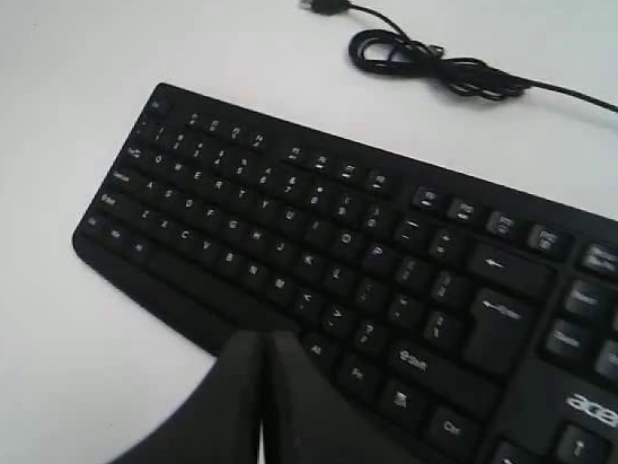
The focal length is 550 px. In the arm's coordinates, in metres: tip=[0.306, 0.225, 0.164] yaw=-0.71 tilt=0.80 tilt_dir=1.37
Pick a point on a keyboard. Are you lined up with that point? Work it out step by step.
Keyboard: pixel (449, 295)
Where the gripper would land if lowered vertically: (407, 419)
Offset right in the picture ≈ 0.024 m
Offset up in the picture ≈ 0.056 m
Picture right, in the arm's axes = (cos(yaw), sin(yaw)) = (cos(-0.71), sin(-0.71)) = (0.758, -0.652)
Picture up, in the arm's axes = (-sin(yaw), cos(yaw)) = (0.652, 0.758)
Move = offset right × picture right + offset up × picture up = 0.024 × (0.758, -0.652) + 0.056 × (0.652, 0.758) = (0.055, 0.027) m
Target = tip + move = (0.306, 0.225) + (0.055, 0.027) = (0.361, 0.252) m
Distance to move = √(0.055² + 0.027²) = 0.061 m
Lined up (within 0.02 m)? 0.061 ≥ 0.02, so no
